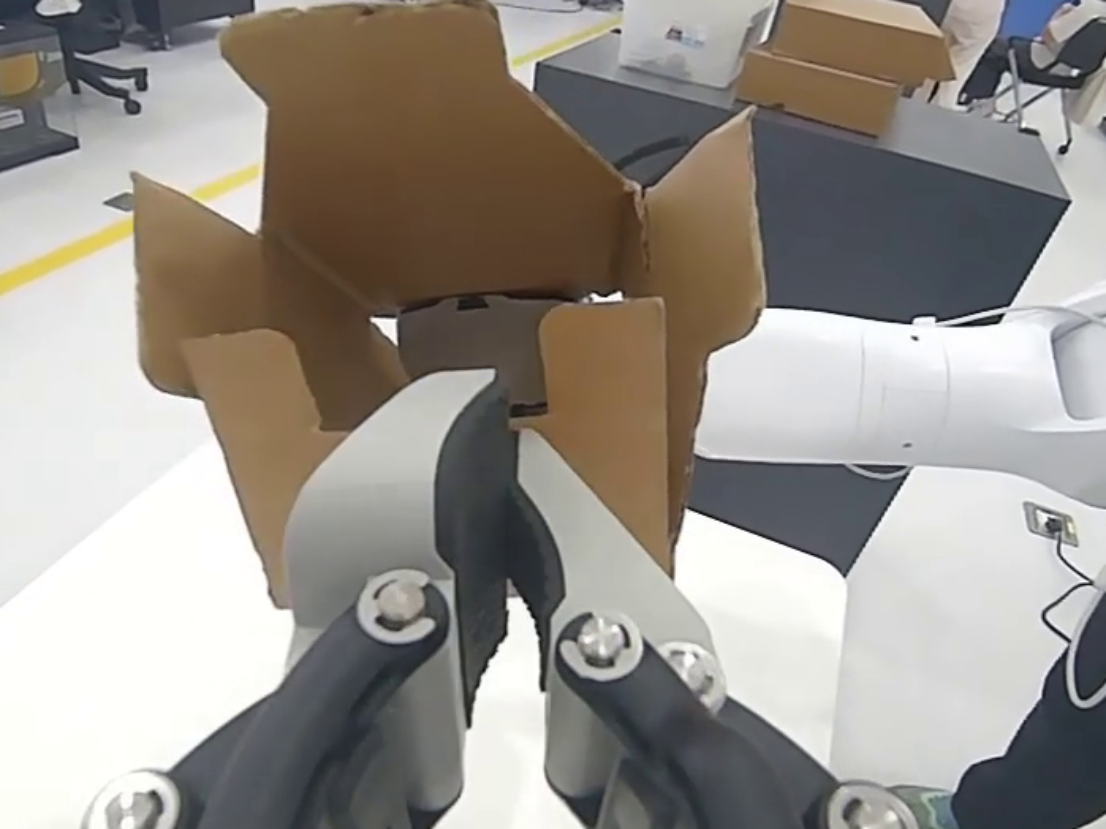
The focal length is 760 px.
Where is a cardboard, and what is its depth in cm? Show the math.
Position in the image: (782, 84)
Endpoints: (742, 71), (893, 112)
Apparent span = √((893 - 742)² + (112 - 71)²) = 156 px
Physical span ≈ 21.2 cm
Distance from the camera = focal length × physical span / apparent span = 760 × 21.2 / 156 = 103.3 cm
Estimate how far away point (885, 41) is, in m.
0.973
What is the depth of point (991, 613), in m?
1.596
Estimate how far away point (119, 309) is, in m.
2.059
